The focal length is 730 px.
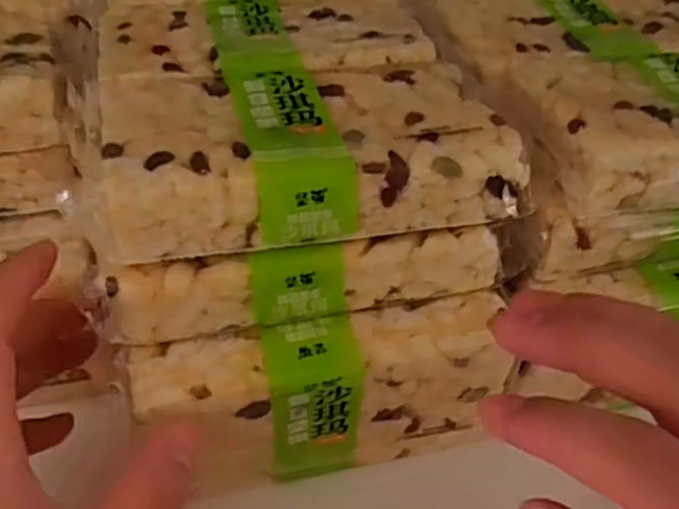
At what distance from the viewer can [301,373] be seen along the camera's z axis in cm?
26.5

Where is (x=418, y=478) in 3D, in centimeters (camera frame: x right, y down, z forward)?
(3.7, 10.3, 33.5)

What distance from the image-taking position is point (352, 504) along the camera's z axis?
33.2 centimetres

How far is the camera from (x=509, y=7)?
371 millimetres

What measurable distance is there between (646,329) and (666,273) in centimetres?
11.8

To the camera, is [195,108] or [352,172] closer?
[352,172]

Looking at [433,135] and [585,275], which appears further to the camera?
[585,275]

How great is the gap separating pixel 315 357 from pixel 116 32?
183 millimetres

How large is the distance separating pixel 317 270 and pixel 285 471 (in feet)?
0.31

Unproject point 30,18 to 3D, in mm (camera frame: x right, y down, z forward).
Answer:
(-152, -116, 358)

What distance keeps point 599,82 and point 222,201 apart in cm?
17.3

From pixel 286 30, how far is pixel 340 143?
105mm

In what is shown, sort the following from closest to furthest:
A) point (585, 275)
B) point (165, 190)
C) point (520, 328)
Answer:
point (520, 328), point (165, 190), point (585, 275)

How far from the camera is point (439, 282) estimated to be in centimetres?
28.5

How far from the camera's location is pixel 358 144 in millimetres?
264

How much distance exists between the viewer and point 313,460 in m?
0.31

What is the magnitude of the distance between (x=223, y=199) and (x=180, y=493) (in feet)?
0.32

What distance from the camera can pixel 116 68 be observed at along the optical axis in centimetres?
30.9

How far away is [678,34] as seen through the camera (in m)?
0.36

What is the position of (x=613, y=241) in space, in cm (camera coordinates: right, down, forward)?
(11.4, -0.5, 30.3)

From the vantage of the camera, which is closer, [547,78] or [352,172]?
[352,172]

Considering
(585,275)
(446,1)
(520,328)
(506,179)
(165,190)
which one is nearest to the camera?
(520,328)

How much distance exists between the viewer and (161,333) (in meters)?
0.27
